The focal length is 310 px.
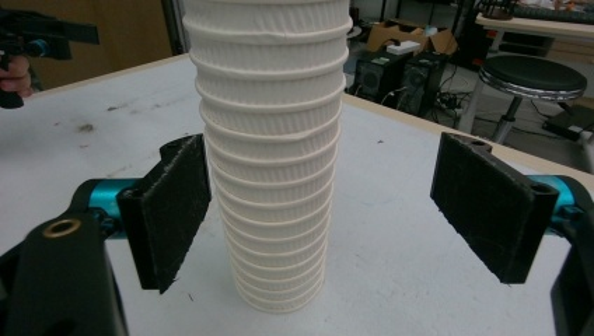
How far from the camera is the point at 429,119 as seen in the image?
1841 millimetres

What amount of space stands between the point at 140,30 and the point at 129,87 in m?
1.48

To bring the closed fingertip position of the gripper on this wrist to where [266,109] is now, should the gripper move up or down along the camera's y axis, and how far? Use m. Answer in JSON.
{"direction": "up", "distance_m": 0.032}

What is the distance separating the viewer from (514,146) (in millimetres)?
1597

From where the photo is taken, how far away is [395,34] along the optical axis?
2.48m

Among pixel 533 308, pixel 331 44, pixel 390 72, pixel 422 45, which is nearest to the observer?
pixel 331 44

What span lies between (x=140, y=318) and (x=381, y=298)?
7.52 inches

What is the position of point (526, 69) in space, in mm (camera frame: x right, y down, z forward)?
(800, -343, 1054)

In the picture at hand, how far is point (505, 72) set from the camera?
1.03 m

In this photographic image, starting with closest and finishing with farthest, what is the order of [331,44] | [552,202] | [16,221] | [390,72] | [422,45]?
[552,202] → [331,44] → [16,221] → [390,72] → [422,45]

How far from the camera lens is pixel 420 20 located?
301.7cm

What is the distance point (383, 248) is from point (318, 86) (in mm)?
204

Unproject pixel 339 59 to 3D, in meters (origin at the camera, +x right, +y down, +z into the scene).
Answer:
(0.020, -0.049, 0.139)

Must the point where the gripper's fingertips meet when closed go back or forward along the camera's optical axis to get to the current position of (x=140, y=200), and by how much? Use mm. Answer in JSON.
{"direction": "back", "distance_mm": 43}

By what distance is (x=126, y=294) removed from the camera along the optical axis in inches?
9.75

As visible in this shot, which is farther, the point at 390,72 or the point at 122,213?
the point at 390,72

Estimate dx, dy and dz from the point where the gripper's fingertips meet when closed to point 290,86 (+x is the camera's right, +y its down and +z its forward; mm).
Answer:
(-11, -41, 18)

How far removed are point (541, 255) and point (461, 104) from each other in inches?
74.74

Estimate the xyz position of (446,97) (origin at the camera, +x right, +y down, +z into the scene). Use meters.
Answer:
(0.959, -0.452, 1.946)

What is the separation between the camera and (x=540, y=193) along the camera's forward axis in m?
0.07

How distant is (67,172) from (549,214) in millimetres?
457

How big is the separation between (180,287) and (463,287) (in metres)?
0.24

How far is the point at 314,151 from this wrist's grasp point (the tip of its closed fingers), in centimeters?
4.6

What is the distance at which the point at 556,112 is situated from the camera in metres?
1.91

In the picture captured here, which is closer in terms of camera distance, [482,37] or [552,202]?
[552,202]

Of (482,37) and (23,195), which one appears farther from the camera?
(482,37)

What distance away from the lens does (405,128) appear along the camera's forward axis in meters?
0.47
